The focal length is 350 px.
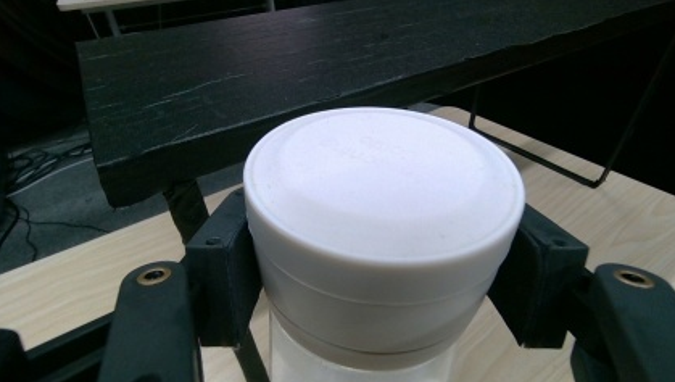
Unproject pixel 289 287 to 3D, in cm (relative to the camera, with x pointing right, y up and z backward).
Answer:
(-0.9, -1.9, -6.8)

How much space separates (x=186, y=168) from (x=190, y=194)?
0.036ft

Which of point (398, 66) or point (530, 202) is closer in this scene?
point (398, 66)

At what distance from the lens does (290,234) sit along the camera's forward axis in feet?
0.20

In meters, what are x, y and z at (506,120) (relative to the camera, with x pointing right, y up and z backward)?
(0.287, 0.120, -0.592)

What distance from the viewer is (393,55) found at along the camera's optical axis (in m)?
0.19

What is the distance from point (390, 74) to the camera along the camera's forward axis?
0.17 meters

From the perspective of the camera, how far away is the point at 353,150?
0.262 feet

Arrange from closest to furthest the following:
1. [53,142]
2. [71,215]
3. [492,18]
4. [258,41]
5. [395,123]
[395,123], [258,41], [492,18], [71,215], [53,142]

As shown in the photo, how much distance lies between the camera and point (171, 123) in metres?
0.14

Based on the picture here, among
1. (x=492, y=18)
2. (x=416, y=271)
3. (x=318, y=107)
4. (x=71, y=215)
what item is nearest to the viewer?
(x=416, y=271)

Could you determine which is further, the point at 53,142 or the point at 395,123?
the point at 53,142

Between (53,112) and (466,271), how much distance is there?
2.17m

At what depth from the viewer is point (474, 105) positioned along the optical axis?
557mm

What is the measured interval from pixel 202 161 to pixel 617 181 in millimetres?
501

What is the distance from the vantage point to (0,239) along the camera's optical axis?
4.106 ft

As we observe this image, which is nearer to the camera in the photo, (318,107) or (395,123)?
(395,123)

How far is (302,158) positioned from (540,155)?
1.638ft

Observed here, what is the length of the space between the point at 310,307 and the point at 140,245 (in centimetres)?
39.4

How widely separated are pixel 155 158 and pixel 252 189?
0.07 metres

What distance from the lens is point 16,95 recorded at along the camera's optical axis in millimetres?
1573

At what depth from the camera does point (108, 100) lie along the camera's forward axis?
0.15m

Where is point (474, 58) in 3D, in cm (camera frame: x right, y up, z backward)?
(7.3, 7.0, -18.5)
